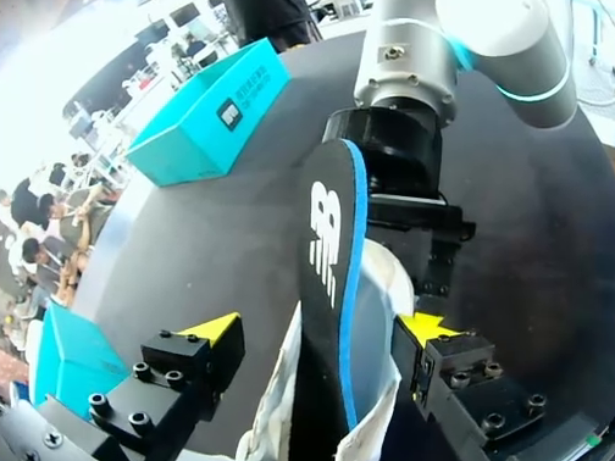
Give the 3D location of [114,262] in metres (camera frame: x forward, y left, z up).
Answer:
(0.535, 0.507, -0.090)

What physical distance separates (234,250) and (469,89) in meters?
0.453

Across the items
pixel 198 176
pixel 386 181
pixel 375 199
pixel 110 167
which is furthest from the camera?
pixel 110 167

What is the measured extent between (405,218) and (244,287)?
0.218 metres

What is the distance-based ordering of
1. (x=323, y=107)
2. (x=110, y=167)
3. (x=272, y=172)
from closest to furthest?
(x=272, y=172), (x=323, y=107), (x=110, y=167)

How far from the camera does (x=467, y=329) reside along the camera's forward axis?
18.0 cm

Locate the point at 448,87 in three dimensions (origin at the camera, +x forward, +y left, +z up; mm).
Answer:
(163, -113, 115)

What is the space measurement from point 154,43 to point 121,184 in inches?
129.67

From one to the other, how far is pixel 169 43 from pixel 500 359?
20.606ft

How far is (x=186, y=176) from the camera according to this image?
51.3 centimetres

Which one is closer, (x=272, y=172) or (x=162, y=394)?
(x=162, y=394)

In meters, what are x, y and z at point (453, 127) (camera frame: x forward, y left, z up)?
(0.297, -0.202, 0.142)

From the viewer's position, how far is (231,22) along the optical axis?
923mm

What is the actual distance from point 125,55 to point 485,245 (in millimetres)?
6303

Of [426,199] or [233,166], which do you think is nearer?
[426,199]

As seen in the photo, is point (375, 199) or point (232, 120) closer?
point (375, 199)

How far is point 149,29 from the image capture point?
11.667ft

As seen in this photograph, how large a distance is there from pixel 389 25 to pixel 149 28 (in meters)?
6.501

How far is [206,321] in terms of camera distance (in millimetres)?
309

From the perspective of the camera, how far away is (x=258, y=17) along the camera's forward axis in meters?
0.862

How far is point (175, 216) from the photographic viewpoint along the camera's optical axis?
485 mm

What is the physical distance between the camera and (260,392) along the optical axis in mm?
230

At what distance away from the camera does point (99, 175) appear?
323.0 centimetres
